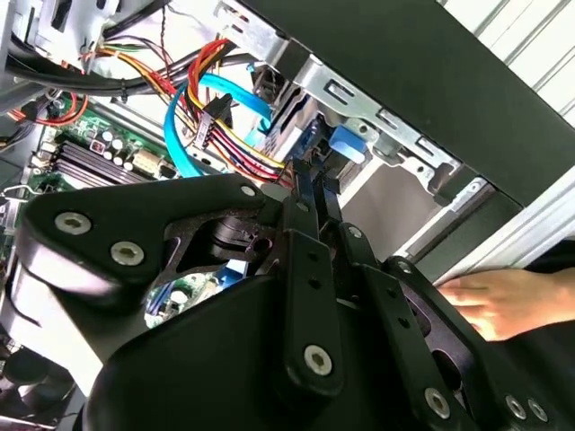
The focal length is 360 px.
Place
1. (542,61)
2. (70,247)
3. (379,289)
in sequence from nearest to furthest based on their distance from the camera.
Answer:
1. (70,247)
2. (379,289)
3. (542,61)

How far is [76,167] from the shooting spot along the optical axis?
31.1 centimetres

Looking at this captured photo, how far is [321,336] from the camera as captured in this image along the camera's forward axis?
6.9cm

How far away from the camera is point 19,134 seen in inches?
11.33

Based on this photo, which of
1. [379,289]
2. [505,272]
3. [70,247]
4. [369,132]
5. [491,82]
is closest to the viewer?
[70,247]

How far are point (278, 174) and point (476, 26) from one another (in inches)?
9.35

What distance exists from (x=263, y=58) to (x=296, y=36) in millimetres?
15

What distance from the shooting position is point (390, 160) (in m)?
0.167

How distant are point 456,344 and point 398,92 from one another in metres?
0.089

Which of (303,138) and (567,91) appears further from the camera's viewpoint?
(567,91)

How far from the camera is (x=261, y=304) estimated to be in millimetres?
80

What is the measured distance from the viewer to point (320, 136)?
0.164m

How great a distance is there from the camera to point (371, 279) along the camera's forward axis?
9.6 cm

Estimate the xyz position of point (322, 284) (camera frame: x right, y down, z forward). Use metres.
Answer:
(0.008, 0.017, 0.084)

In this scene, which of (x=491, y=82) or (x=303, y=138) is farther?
(x=303, y=138)

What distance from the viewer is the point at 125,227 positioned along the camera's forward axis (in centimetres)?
7.5

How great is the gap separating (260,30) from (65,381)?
37.0 centimetres

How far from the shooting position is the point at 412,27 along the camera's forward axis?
0.120 meters

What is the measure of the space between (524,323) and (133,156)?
45.1cm

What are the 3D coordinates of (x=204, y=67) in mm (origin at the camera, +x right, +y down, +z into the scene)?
(-42, -75, 182)

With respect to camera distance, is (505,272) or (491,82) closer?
(491,82)

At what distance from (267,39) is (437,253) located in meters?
0.127

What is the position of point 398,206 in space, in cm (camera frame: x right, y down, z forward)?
(7.3, -0.4, 23.1)
